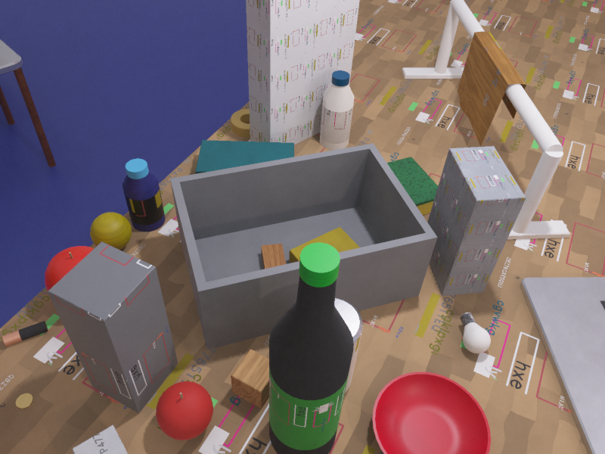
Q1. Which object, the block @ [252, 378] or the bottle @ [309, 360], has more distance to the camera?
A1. That would be the block.

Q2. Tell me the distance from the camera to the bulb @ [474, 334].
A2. Roughly 0.683 m.

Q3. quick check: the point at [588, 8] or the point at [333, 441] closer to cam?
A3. The point at [333, 441], by the look of it.

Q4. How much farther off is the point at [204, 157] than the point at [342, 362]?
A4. Approximately 0.428 m.

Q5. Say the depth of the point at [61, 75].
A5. 2.656 m, roughly.

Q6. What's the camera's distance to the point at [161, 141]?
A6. 2.320 m.

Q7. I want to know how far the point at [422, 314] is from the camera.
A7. About 0.741 m from the camera.

